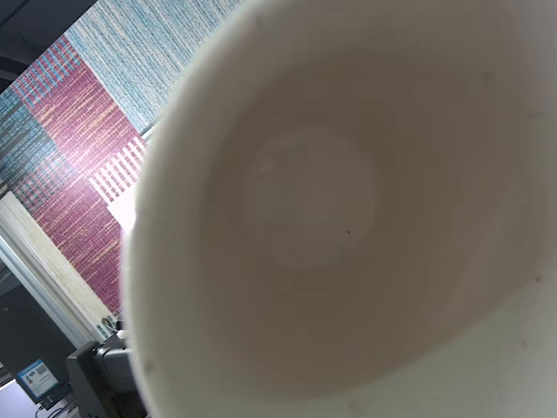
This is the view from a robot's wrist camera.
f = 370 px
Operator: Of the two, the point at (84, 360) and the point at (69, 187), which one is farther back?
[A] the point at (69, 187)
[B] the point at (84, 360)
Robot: A
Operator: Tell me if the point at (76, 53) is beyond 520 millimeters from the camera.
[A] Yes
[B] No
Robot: A
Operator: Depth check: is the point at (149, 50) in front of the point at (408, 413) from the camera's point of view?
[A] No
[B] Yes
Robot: A
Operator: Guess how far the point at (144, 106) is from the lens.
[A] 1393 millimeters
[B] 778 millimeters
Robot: B
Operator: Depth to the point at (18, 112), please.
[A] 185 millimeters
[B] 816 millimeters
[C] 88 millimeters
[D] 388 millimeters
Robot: B
